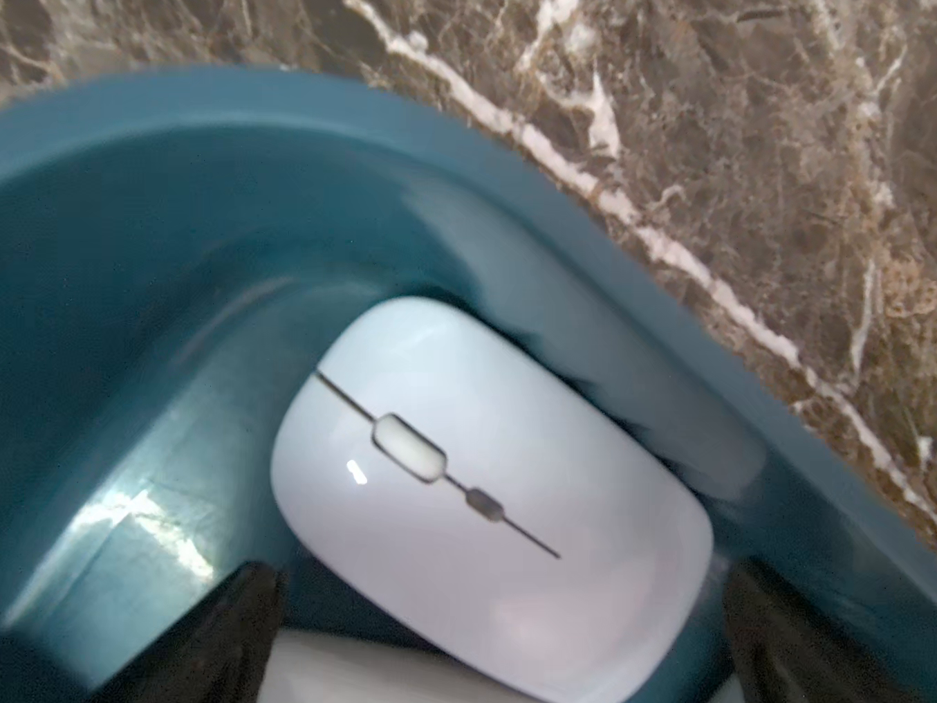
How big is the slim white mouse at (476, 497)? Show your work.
Actual size ≈ 9.9 cm
Endpoints: (311, 376), (672, 641)
Apparent size = √((672 − 311)² + (641 − 376)²) = 448 px
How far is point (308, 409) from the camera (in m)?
0.094
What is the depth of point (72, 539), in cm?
10.0
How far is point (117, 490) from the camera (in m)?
0.101
